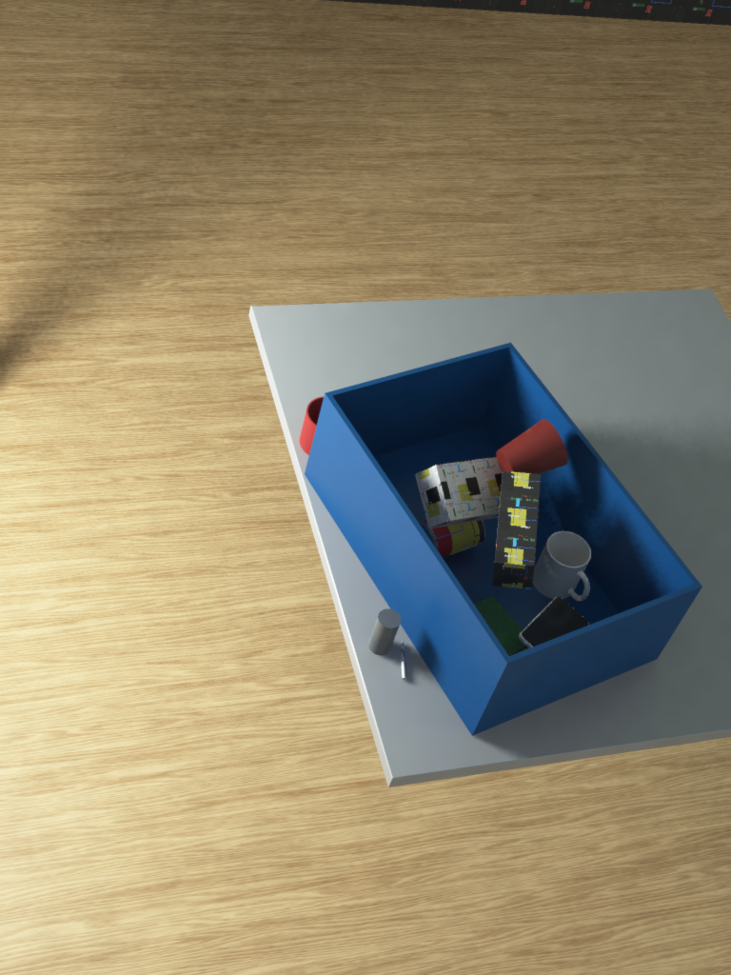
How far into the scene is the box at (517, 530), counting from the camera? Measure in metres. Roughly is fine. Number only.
2.5
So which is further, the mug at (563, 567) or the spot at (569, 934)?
spot at (569, 934)
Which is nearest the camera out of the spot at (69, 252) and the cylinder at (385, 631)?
cylinder at (385, 631)
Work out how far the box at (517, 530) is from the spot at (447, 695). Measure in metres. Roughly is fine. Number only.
0.3
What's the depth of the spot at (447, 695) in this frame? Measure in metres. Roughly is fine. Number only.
2.5
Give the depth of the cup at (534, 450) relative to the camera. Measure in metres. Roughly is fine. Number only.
2.5
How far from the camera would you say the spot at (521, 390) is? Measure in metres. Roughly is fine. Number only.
2.7
